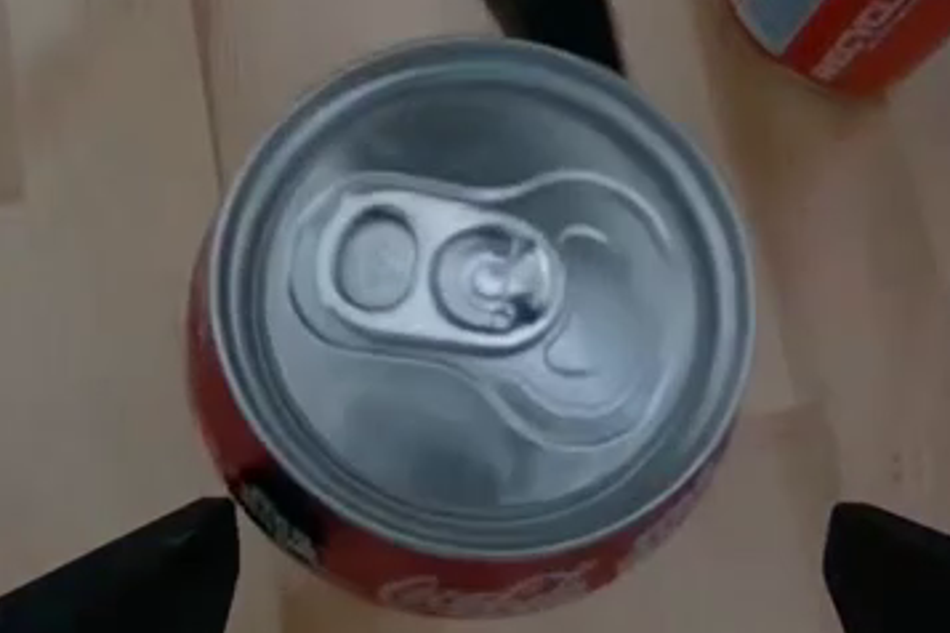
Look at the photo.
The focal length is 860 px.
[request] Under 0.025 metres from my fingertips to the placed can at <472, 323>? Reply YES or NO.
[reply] NO
